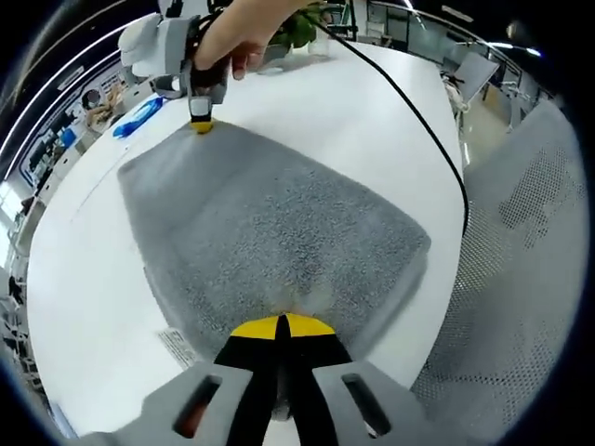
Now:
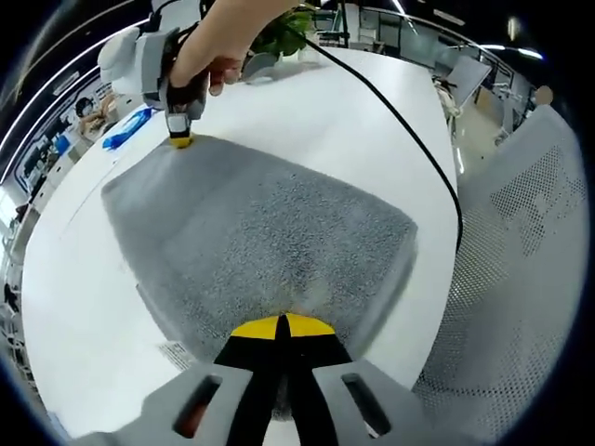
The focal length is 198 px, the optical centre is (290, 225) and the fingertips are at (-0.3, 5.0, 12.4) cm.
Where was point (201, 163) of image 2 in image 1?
[219, 151]
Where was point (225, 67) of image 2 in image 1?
[250, 51]
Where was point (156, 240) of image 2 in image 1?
[167, 226]
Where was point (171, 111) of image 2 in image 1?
[193, 95]
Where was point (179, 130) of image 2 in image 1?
[201, 114]
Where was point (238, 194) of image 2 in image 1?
[252, 186]
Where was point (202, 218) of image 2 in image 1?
[214, 208]
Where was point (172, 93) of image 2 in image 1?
[195, 76]
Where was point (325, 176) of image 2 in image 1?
[344, 176]
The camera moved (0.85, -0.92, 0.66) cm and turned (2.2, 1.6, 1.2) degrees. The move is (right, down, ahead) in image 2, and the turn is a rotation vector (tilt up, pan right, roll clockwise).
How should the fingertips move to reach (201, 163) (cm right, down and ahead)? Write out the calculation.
In image 1: (219, 151)
Lens distortion: large, but it mostly cancels out here
Without the rotation = (219, 151) rotated by (-2.2, -1.6, -1.2) degrees = (212, 160)
Disparity in x = 212 − 201 = 11 px
Pixels from centre = 212 − 290 = -78 px
Depth = (focal length × move right − pixels from centre × move ahead) / disparity = (198 × 0.85 − (-78) × 0.66) / 11 = (168.3 − (-51.48)) / 11 = 219.78 / 11 = 20.0 cm
Right of the camera ≈ -10.0 cm
Down from the camera ≈ -7.0 cm
Offset = (right, down, depth) − fingertips = (-10.0, -7.0, 20.0) − (-0.3, 5.0, 12.4) = (-9.7, -12.0, 7.6) cm
Between the fingers? no
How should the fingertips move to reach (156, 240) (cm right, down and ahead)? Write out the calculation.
In image 1: (167, 226)
Lens distortion: too large to triangulate
Estimated depth ≈ 15.0 cm
Right of the camera ≈ -12.1 cm
Down from the camera ≈ 1.3 cm
Offset = (right, down, depth) − fingertips = (-12.1, 1.3, 15.0) − (-0.3, 5.0, 12.4) = (-11.8, -3.7, 2.6) cm
Between the fingers? no
